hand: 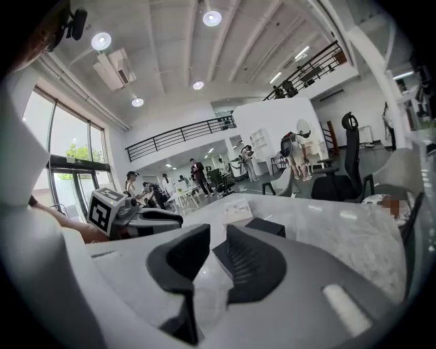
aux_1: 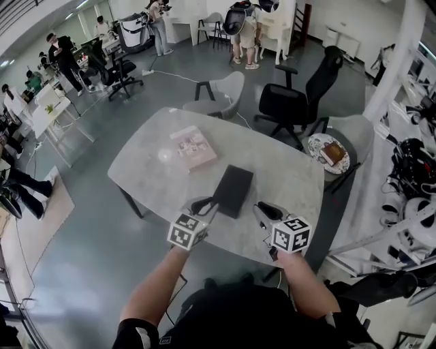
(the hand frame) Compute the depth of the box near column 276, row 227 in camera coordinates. about 0.9 ft
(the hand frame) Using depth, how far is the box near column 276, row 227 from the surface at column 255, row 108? about 16.0 ft
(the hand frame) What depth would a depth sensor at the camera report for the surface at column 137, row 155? about 14.5 ft
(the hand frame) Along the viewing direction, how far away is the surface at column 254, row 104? about 12.6 ft
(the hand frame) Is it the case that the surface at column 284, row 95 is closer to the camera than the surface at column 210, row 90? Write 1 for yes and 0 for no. 1
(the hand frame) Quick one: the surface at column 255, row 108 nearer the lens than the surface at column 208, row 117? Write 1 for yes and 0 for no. 1
